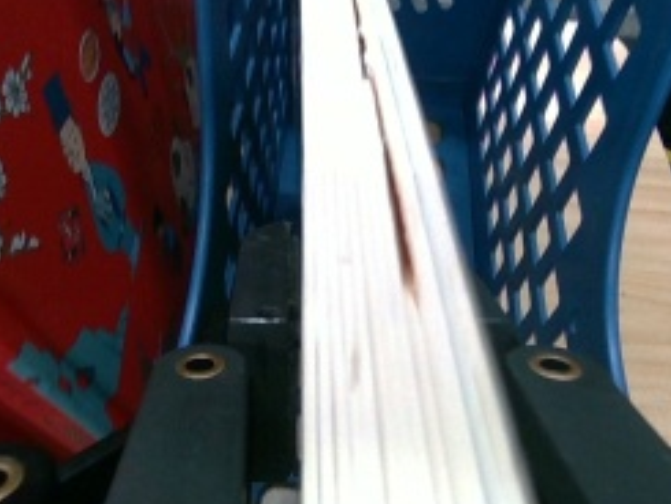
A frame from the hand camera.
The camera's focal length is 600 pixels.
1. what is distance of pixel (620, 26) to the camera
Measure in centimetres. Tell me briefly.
Looking through the camera, pixel (620, 26) is about 12.6 cm away.
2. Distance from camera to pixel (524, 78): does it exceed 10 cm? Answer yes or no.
yes
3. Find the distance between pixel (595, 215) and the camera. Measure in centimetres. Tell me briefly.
The estimated depth of pixel (595, 215) from the camera is 12.9 cm.
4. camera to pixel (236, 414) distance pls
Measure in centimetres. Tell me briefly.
The estimated depth of pixel (236, 414) from the camera is 6.6 cm.
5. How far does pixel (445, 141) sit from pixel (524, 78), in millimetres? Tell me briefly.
Measured point to point, pixel (524, 78) and pixel (445, 141) are 74 mm apart.
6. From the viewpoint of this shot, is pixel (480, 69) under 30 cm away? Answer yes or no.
yes
